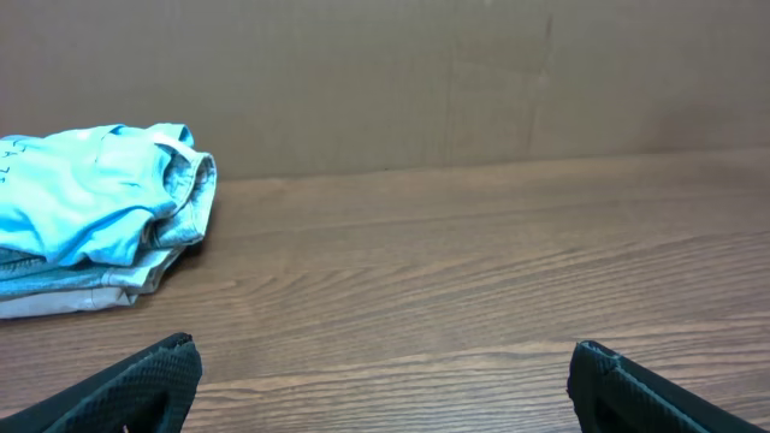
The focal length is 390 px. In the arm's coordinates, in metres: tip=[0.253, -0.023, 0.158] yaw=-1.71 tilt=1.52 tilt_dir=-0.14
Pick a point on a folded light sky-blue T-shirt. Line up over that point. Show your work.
Folded light sky-blue T-shirt: at (84, 191)
Where the gripper would land: below the image
Error right in the image ≈ -0.280 m
Error up in the image ≈ 0.254 m
Image right, in the arm's axes = (cos(yaw), sin(yaw)) = (cos(-1.71), sin(-1.71)) = (-0.139, -0.990)
Image up, in the arm's axes = (-sin(yaw), cos(yaw)) = (0.990, -0.139)
Move = error right * image right + error up * image up = -0.280 * (-0.139, -0.990) + 0.254 * (0.990, -0.139) = (0.290, 0.242) m
New position = tip + move = (0.253, -0.023) + (0.290, 0.242) = (0.543, 0.219) m
Length of the move = sqrt(0.290^2 + 0.242^2) = 0.378 m
Lined up before moving (within 0.02 m)? 0.378 >= 0.02, so no
